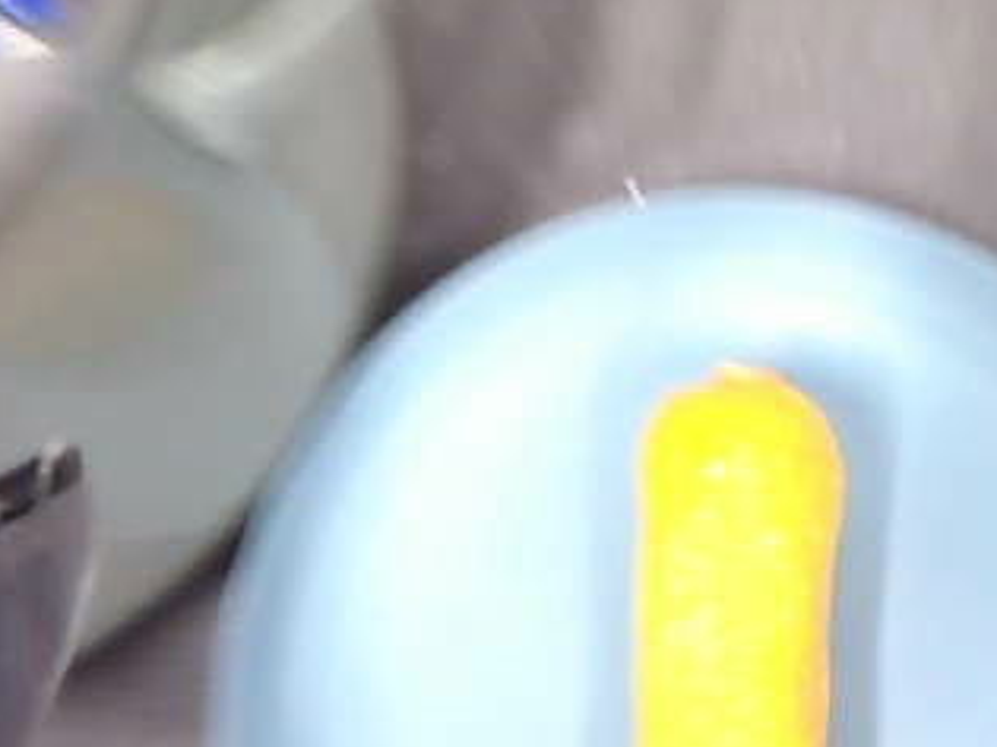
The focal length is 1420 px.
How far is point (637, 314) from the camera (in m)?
0.321
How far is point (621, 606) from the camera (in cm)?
29.9
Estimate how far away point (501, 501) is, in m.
0.314
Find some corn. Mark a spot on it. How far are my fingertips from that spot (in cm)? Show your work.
Where the fingertips would meet: pixel (596, 486), depth ≈ 13.4 cm
Corn: pixel (739, 631), depth ≈ 26.0 cm
Ahead = object depth - fingertip depth = 26.0 - 13.4 = 12.6 cm
Right of the fingertips ≈ 2.6 cm
Down from the fingertips ≈ 5.1 cm
Distance = sqrt(ahead^2 + right^2 + down^2) = sqrt(12.6^2 + 2.6^2 + 5.1^2) = 13.8 cm
